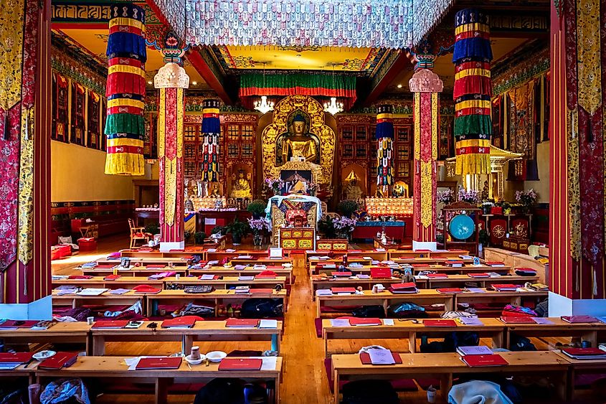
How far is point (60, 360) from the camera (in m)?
2.83
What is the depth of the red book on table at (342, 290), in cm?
496.9
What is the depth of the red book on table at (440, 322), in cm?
365.6
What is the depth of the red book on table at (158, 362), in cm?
284.6
